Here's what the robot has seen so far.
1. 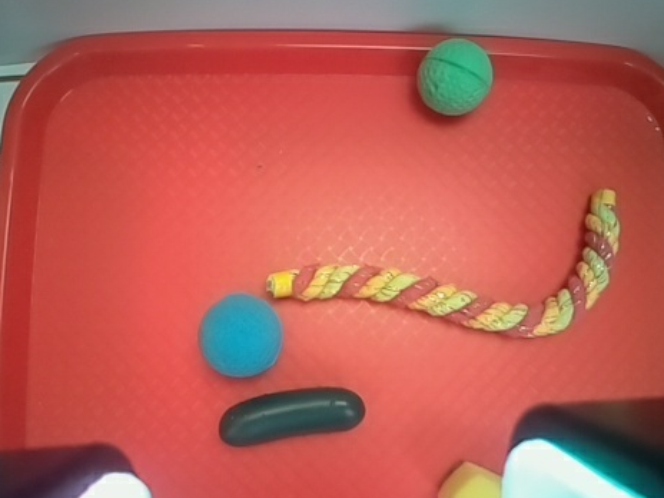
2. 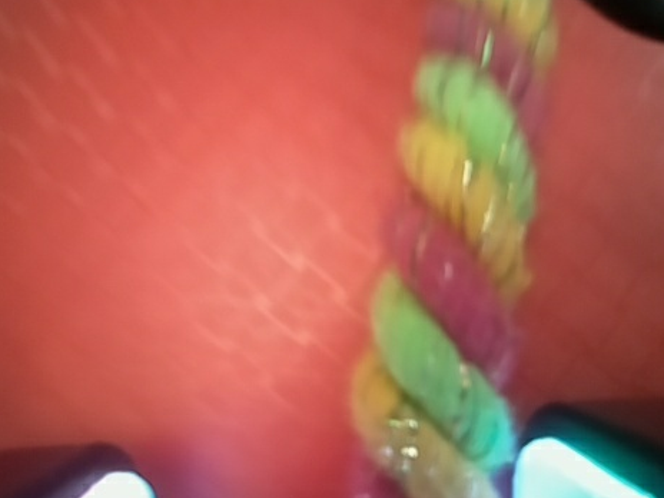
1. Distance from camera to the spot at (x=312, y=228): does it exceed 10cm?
No.
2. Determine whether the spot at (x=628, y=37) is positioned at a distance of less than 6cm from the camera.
No.
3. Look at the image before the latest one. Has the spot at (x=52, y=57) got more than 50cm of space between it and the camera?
No.
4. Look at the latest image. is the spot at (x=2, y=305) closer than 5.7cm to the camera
No.
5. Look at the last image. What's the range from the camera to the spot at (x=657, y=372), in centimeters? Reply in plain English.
The camera's distance to the spot at (x=657, y=372) comes out to 7.4cm.
